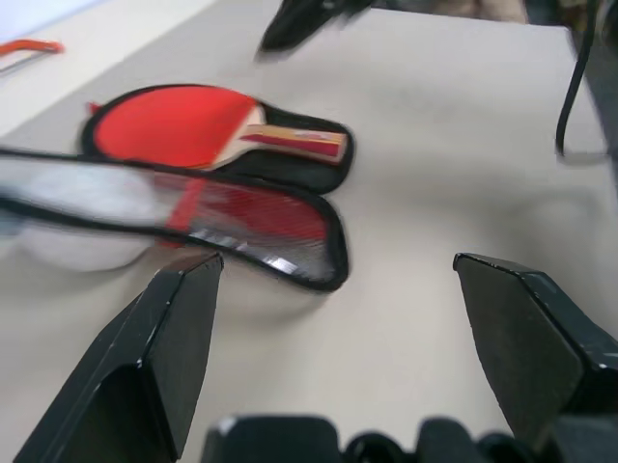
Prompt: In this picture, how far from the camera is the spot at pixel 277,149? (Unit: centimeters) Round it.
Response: About 36 cm

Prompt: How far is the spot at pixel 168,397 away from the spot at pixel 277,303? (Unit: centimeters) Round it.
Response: About 19 cm

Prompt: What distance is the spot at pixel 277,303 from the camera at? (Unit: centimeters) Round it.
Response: About 25 cm

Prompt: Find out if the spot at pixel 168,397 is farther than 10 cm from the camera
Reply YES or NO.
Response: NO

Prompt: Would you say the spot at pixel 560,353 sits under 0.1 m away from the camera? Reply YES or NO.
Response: YES

